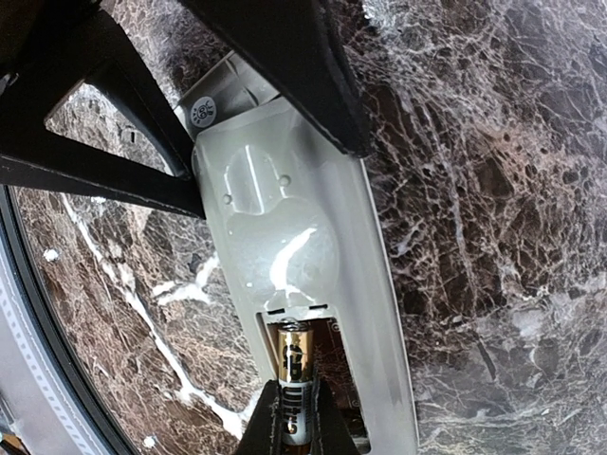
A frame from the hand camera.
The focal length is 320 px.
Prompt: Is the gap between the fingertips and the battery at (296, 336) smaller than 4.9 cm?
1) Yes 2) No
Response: 1

